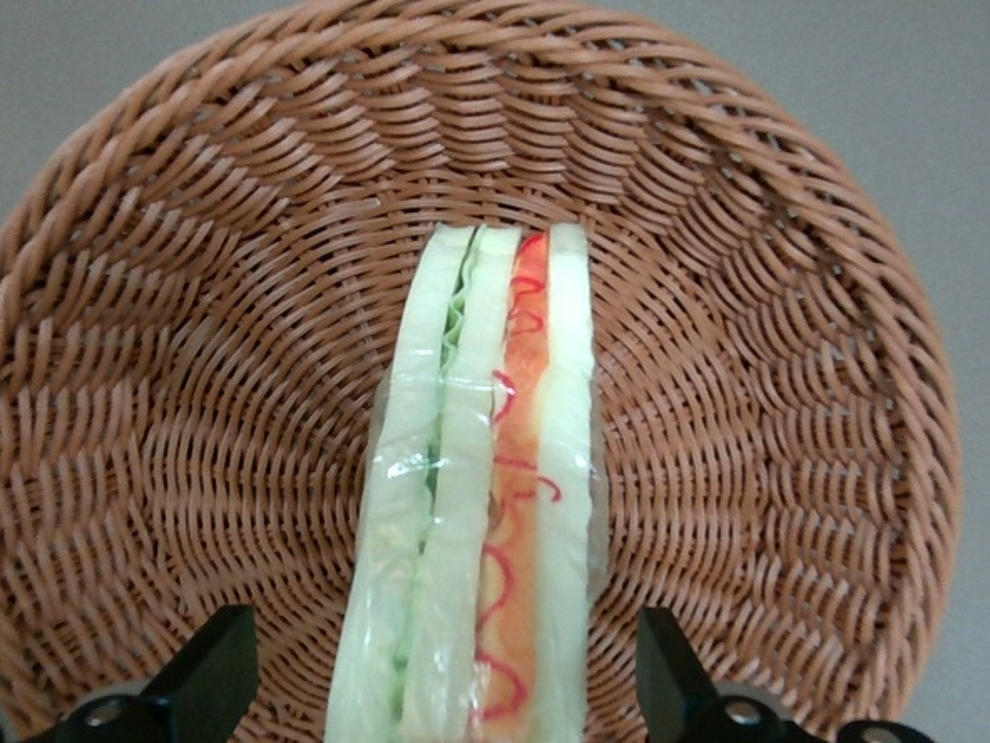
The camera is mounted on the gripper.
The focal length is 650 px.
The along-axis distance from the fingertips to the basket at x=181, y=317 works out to 6.5 centimeters.
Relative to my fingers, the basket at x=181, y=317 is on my left.
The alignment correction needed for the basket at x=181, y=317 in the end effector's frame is 9.4 centimeters to the left and 7.4 centimeters up.
